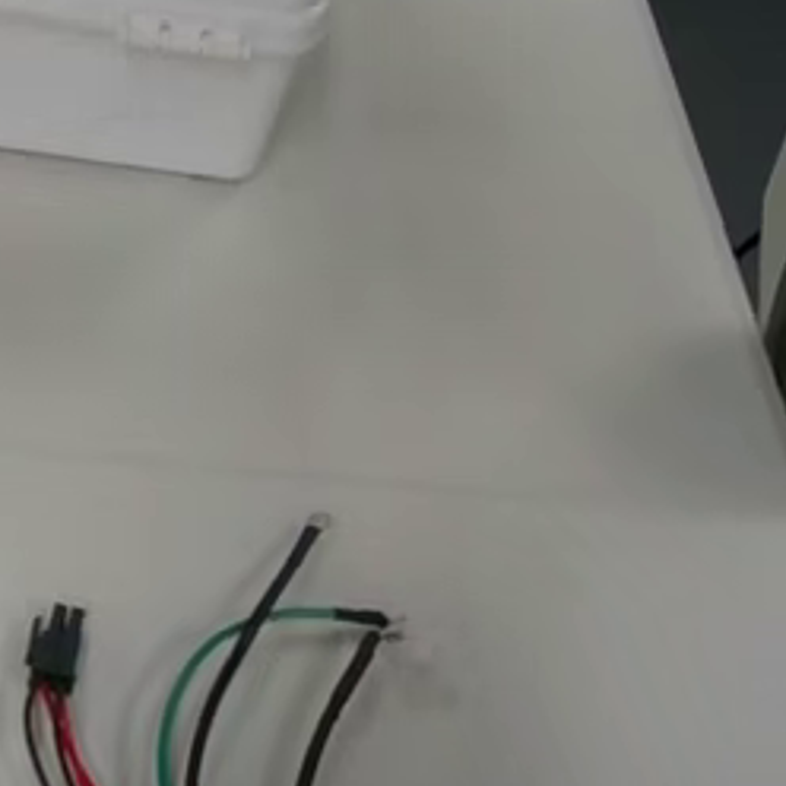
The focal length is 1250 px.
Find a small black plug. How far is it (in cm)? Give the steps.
Pixel: (55, 651)
Edges: (47, 687), (63, 606)
Apparent size = √((63 − 47)² + (687 − 606)²) = 83 px
Physical size ≈ 2.5 cm
Depth = focal length × physical size / apparent size = 1250 × 2.5 / 83 = 37.7 cm
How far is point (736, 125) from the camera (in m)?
1.807
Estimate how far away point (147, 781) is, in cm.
37.4
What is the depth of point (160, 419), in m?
0.458
